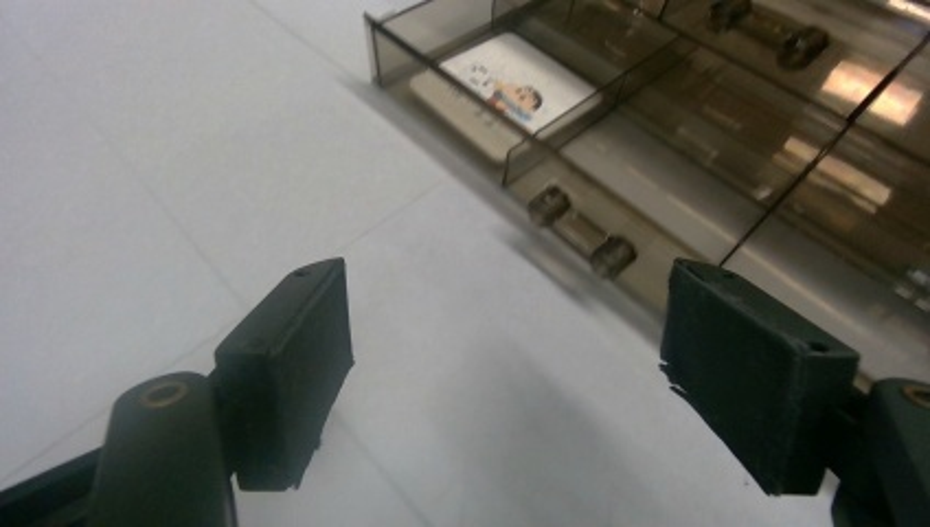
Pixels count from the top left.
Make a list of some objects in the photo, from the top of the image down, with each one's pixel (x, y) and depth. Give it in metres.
- transparent brown plastic drawer: [413, 47]; 0.167 m
- white card with cartoon: [520, 82]; 0.194 m
- transparent brown plastic drawer: [707, 146]; 0.190 m

